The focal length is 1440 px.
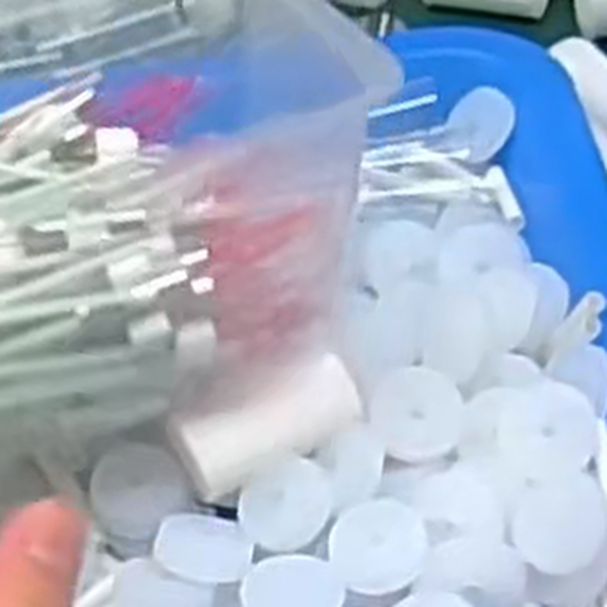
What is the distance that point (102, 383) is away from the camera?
0.298m

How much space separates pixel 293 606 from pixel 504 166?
0.158 meters

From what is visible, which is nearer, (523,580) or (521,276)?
(523,580)

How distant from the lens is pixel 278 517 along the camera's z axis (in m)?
0.304

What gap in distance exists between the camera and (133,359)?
29.8cm

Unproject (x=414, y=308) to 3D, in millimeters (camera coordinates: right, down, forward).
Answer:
(27, 1, 351)

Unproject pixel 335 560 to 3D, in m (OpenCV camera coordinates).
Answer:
(0.007, 0.053, 0.296)

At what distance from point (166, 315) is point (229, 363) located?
2.0 centimetres

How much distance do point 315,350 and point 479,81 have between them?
129mm

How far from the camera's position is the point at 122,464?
31.9 centimetres

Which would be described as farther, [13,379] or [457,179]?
[457,179]

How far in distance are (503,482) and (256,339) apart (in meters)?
0.060

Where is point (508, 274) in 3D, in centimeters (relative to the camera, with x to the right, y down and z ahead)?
(4.9, -0.7, 34.5)

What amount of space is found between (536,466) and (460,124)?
0.452ft

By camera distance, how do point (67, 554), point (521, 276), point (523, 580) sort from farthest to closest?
point (521, 276) > point (523, 580) > point (67, 554)

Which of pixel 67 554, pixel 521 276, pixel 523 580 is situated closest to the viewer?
pixel 67 554

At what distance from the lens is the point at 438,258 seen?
358 mm

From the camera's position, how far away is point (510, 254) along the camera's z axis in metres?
0.353

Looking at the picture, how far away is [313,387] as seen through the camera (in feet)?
1.032

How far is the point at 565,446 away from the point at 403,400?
0.039m

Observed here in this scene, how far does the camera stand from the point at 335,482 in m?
0.306

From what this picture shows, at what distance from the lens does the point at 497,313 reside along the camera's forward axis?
0.332m
